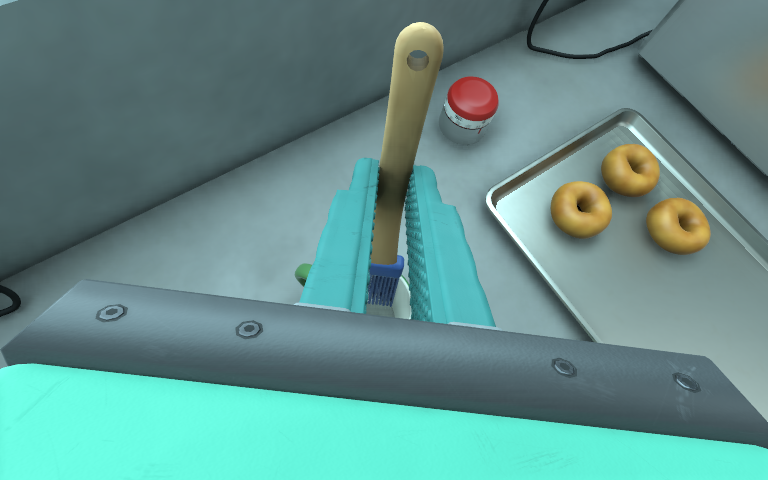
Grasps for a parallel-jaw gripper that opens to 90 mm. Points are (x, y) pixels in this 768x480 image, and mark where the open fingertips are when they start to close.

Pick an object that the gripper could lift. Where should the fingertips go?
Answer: [[612, 144], [617, 205]]

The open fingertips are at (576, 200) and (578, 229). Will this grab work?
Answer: No

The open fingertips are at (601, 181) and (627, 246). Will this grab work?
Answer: No

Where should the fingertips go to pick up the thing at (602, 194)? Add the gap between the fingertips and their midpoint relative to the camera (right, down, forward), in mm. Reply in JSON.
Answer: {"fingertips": [[548, 186], [602, 242]], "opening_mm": 90, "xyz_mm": [229, -31, 481]}

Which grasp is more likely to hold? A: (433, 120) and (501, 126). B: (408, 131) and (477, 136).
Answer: A

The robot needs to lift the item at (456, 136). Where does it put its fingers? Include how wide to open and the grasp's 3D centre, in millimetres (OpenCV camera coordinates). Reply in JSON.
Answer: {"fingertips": [[436, 99], [498, 124]], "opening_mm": 82, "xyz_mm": [103, -157, 492]}

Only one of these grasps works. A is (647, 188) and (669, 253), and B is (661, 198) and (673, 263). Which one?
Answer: B

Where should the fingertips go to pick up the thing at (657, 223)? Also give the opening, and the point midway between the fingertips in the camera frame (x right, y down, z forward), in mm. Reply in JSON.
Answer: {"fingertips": [[646, 199], [694, 262]], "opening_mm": 90, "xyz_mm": [346, -11, 485]}

